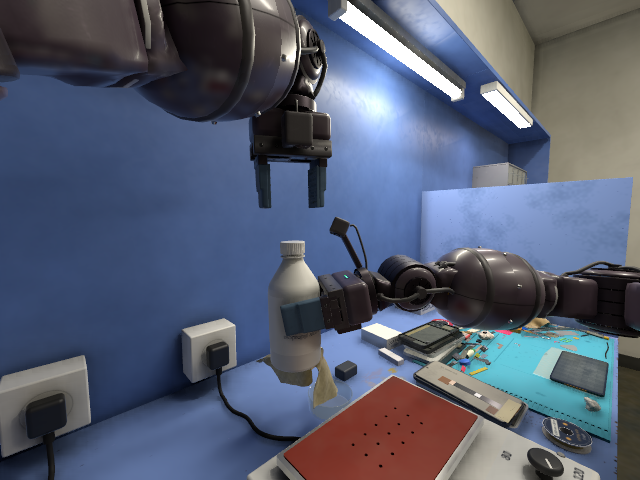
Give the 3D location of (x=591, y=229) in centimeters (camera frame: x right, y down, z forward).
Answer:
(74.2, -2.9, 76.1)

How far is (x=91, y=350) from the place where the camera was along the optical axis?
1.407 ft

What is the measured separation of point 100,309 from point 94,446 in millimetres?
190

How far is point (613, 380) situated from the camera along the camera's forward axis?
548 millimetres

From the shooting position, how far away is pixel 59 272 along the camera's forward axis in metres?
0.399

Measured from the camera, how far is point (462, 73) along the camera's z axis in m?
0.946

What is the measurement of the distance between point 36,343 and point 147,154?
0.315 m

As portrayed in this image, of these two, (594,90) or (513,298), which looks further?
(594,90)

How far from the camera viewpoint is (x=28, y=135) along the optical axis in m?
0.370

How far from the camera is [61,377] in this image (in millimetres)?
368

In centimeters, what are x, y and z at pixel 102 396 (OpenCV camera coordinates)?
(-34.5, 24.8, 44.2)

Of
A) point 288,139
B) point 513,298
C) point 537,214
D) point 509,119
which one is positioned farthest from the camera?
point 509,119

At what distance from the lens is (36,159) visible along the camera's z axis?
1.234ft

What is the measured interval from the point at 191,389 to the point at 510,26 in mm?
2591

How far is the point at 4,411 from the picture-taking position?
1.098ft

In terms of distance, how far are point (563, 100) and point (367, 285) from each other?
283.8 centimetres

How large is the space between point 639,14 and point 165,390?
10.930ft

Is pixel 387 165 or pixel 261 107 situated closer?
pixel 261 107

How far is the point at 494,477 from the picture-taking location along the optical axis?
27.1 cm

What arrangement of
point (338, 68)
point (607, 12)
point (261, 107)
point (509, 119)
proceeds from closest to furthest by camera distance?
point (261, 107) < point (338, 68) < point (509, 119) < point (607, 12)

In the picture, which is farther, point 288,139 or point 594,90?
point 594,90

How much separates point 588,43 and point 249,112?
10.047 feet

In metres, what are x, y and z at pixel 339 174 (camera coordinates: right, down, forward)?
(0.055, -0.183, 0.780)
